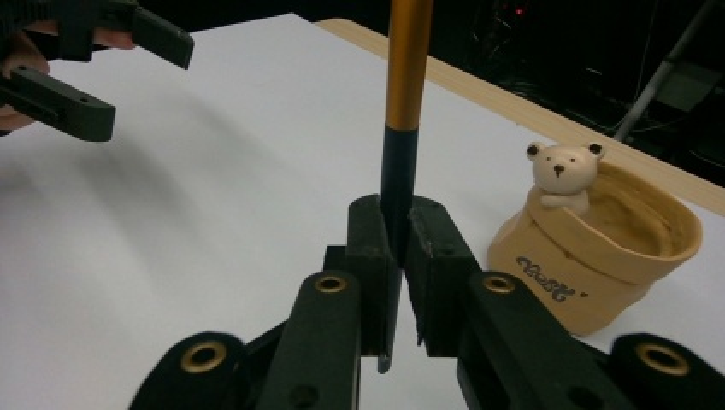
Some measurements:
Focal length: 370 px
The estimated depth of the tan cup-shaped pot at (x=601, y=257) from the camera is 17.5cm.
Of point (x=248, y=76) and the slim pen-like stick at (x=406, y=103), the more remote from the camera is point (x=248, y=76).
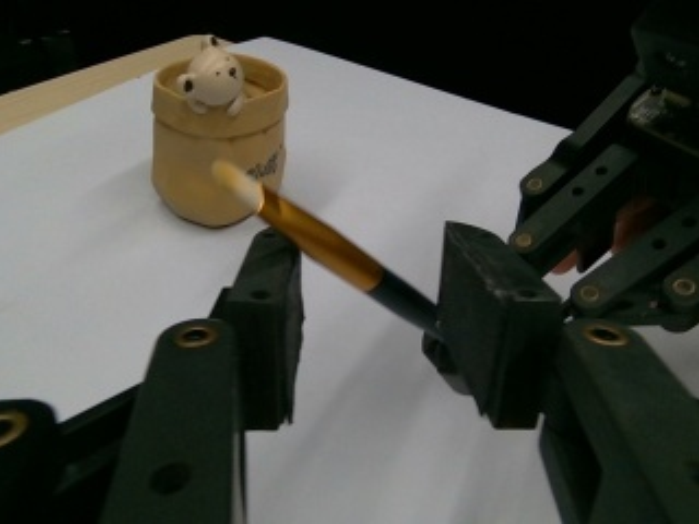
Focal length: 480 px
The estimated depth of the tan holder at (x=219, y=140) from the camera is 24.9cm.
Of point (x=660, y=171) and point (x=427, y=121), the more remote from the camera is point (x=427, y=121).
